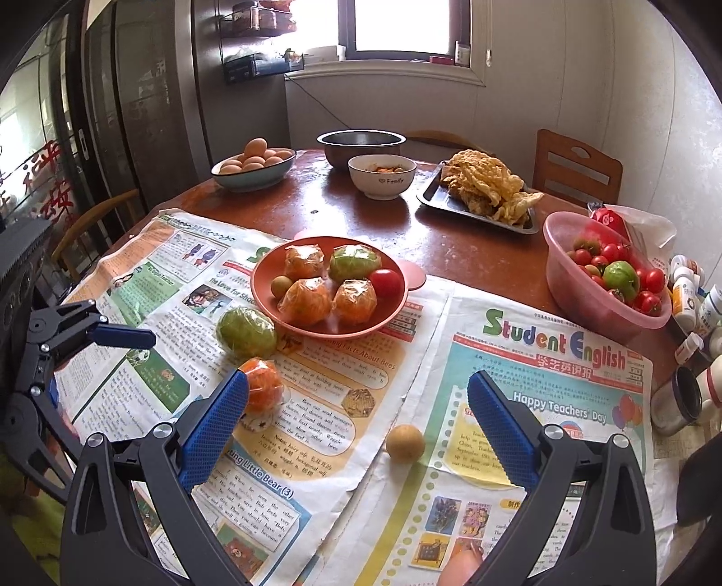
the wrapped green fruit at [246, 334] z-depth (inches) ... 8
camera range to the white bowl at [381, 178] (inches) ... 15
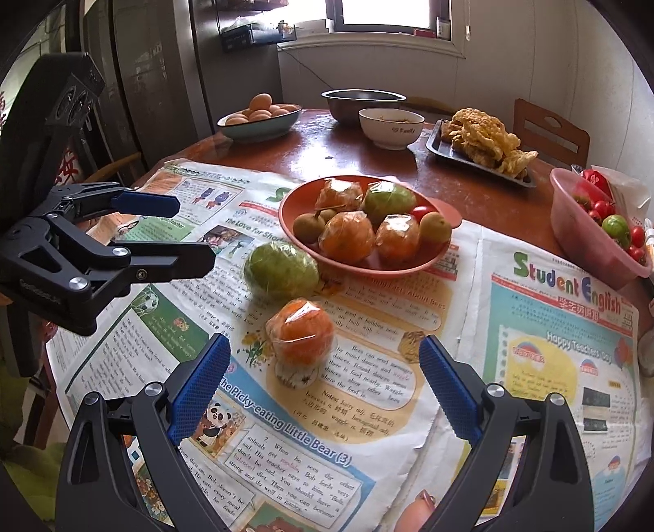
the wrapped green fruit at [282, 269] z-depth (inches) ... 6
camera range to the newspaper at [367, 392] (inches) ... 5
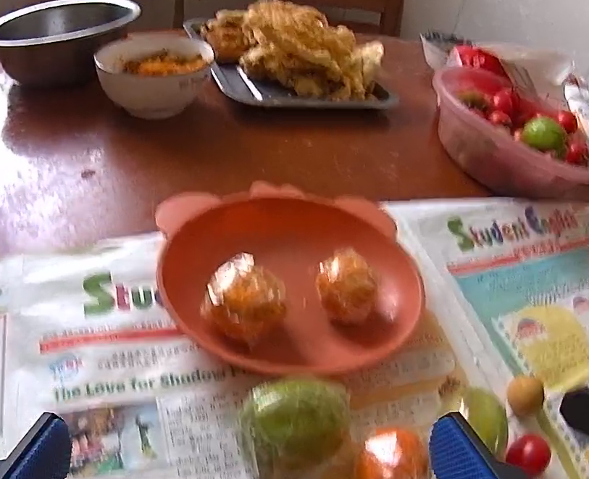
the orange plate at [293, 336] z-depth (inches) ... 10
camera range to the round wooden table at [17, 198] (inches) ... 12
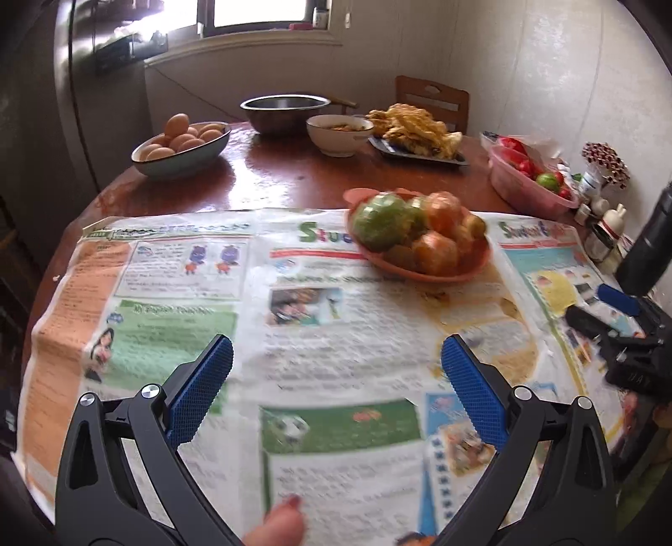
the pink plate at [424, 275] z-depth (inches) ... 8
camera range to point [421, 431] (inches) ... 6
